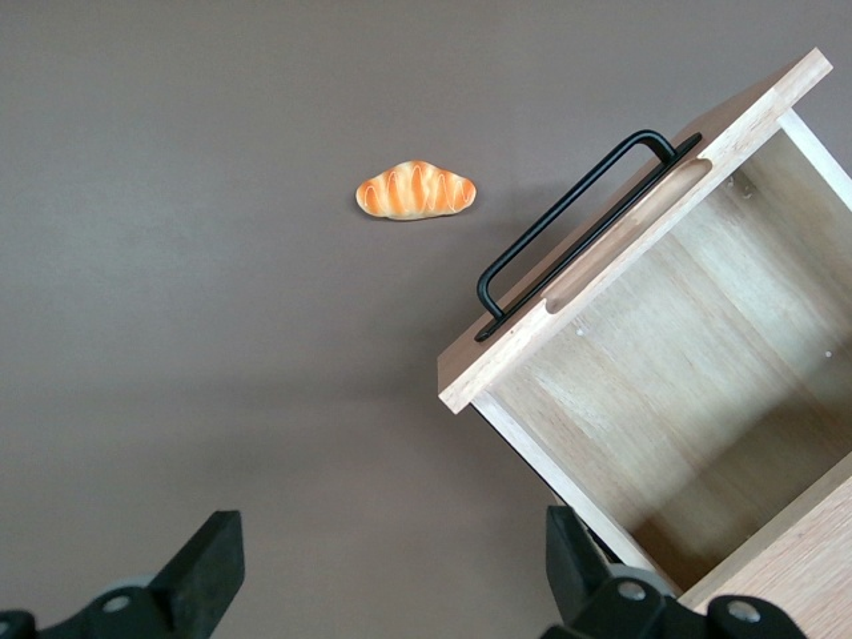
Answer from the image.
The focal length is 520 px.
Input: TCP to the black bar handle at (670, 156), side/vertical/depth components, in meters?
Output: right: 0.175, up: 0.135 and forward: 0.206
